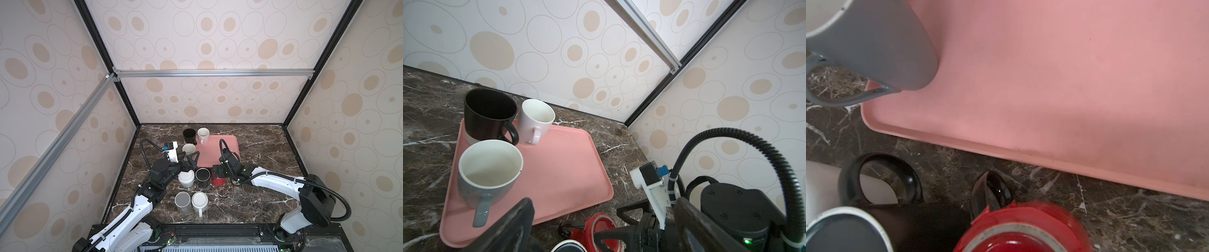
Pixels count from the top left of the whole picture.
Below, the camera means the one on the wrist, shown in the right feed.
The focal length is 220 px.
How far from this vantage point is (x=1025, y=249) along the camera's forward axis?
99mm

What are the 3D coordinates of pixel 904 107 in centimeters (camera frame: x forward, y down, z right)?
(25.8, -1.8, -11.4)

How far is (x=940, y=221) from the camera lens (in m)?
0.159

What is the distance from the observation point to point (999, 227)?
4.13 inches

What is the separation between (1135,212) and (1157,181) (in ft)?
0.095

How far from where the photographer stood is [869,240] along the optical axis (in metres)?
0.116

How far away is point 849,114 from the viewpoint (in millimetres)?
285

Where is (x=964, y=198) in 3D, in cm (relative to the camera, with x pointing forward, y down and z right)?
(20.8, 6.6, -4.1)

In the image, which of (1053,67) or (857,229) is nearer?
(857,229)

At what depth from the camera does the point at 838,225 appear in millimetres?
125

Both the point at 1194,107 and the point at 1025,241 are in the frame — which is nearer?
the point at 1025,241

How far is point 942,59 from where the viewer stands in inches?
10.33

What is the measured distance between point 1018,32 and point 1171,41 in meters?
0.147

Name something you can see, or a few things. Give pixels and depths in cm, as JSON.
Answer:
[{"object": "tray", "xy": [1087, 76], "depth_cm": 20.5}, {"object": "table", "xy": [1186, 243], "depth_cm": 14.4}]

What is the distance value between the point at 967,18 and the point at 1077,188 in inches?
8.54

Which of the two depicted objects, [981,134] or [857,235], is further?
[981,134]

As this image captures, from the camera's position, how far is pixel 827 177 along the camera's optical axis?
172mm

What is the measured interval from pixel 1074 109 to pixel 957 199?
13.8 centimetres
